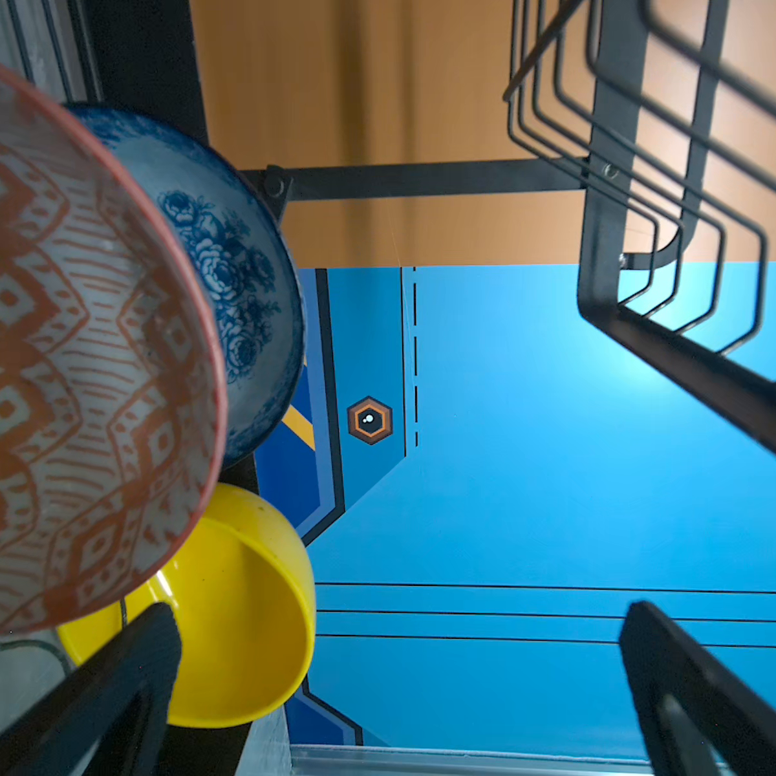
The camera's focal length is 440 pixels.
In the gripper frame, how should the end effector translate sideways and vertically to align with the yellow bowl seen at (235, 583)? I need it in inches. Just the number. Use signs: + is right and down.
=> (-3.3, 3.8)
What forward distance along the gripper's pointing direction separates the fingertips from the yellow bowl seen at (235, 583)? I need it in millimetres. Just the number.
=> 89
